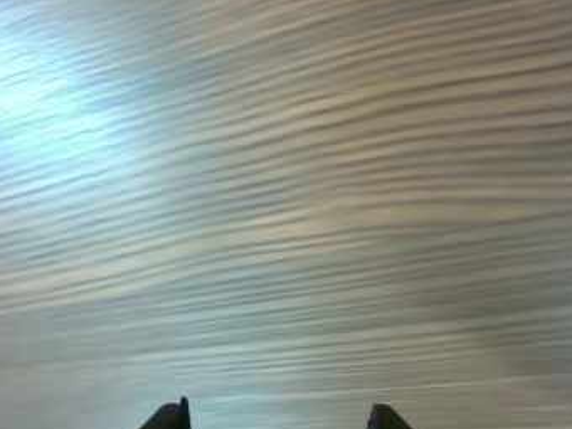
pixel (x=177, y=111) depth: 13.9 cm
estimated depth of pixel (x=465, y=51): 12.1 cm
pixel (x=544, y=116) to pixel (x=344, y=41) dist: 4.7 cm
